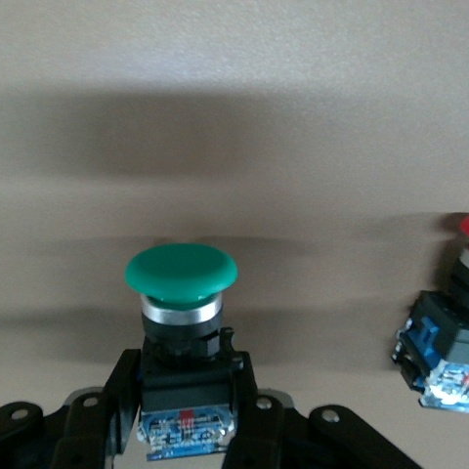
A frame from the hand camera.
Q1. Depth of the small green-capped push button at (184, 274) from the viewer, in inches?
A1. 5.0 in from the camera.

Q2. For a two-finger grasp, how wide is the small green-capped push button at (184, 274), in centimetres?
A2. Looks like 3.5 cm.

